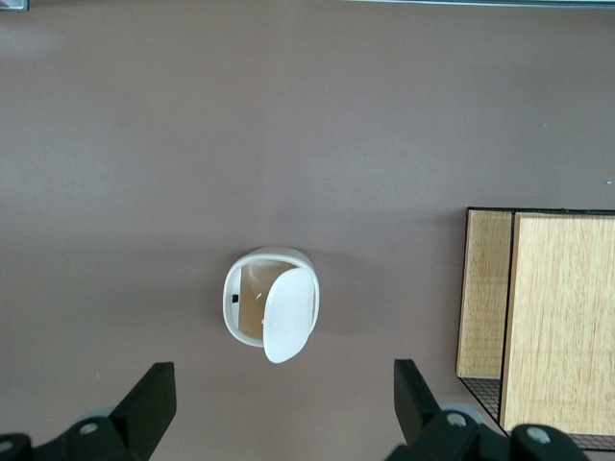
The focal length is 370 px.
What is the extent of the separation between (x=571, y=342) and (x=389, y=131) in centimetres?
40.3

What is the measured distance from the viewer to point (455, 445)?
0.08m

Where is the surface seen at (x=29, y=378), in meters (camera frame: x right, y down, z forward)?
(-0.510, 0.267, 0.662)

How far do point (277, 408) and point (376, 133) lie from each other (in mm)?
516

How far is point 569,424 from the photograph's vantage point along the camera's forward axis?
483 mm

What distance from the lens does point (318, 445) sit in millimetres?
667

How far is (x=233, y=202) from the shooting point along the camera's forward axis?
2.088 ft

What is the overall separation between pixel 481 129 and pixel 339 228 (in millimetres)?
293

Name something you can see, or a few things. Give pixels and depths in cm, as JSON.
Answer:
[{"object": "can", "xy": [242, 304], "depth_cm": 51.3}]

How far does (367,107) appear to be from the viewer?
2.042 feet

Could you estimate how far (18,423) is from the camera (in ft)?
2.19

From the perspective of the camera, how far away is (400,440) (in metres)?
0.66

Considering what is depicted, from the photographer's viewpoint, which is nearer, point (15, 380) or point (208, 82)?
point (208, 82)

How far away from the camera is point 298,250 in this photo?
641mm

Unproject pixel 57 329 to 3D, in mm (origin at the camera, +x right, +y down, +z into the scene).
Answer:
(-455, 177, 655)

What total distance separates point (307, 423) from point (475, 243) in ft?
1.42
